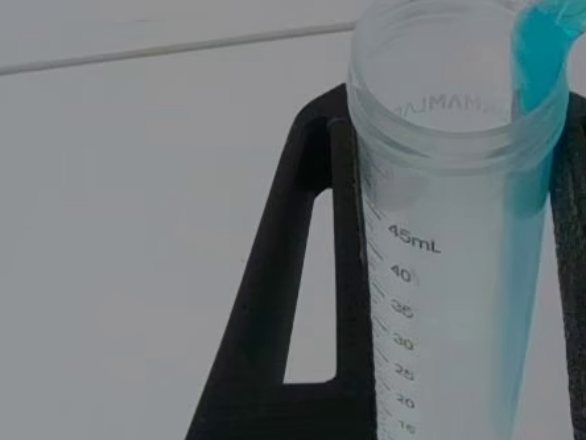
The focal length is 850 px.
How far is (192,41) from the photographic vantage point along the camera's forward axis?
1.388 ft

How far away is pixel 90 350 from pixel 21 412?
0.120 feet

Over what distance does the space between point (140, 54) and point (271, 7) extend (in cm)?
6.9

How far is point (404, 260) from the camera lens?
126 mm

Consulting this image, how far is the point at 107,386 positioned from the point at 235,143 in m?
0.120

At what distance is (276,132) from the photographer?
1.313 feet

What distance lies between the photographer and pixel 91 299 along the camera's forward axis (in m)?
0.388

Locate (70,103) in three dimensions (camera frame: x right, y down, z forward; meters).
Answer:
(-0.106, -0.057, 0.422)

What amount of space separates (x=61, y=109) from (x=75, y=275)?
84mm

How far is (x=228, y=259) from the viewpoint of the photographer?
38.4 cm

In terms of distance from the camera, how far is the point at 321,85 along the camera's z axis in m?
0.406

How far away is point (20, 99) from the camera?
1.401ft

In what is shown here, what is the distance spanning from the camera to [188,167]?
401 mm

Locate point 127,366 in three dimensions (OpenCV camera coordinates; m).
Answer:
(-0.068, 0.061, 0.376)

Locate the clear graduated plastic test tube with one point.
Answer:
[453, 237]
